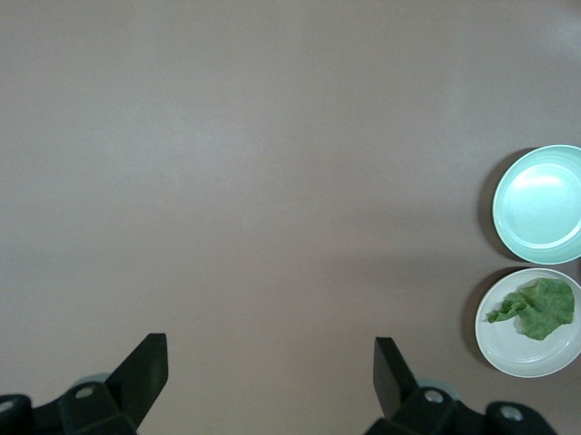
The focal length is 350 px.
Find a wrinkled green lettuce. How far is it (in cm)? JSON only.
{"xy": [543, 305], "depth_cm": 60.2}
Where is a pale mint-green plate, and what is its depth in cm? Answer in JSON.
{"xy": [537, 197], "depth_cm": 59.1}
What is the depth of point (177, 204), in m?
0.609
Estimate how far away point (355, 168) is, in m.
0.596
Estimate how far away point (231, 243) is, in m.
0.616
